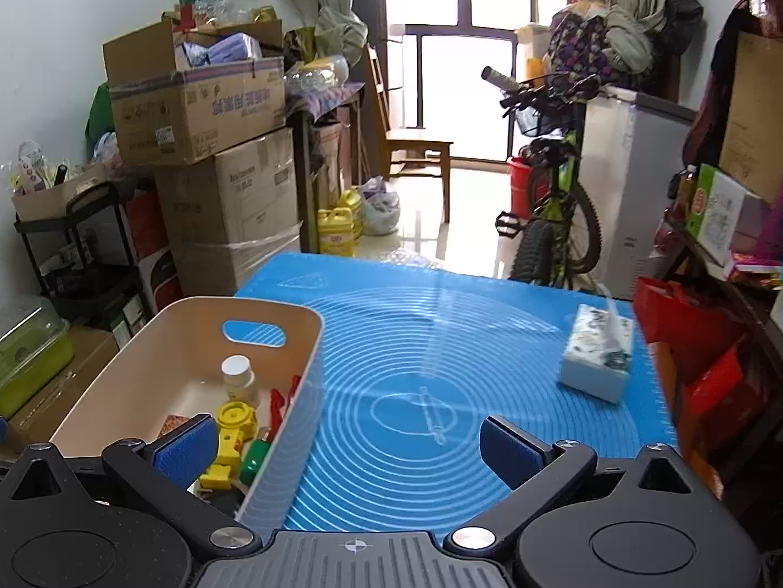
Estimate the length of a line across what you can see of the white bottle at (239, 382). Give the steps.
Physical size: about 5.4 cm
Opposite edges: (234, 356), (244, 403)
Apparent size = sqrt((244 - 234)^2 + (403 - 356)^2) = 48 px
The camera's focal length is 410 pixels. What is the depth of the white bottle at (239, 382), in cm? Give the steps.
Distance = focal length * physical size / apparent size = 410 * 5.4 / 48 = 46.1 cm
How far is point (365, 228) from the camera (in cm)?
186.2
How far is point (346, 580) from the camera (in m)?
0.049
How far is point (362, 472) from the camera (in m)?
0.391
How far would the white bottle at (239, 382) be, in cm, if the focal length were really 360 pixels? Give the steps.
Distance = focal length * physical size / apparent size = 360 * 5.4 / 48 = 40.5 cm
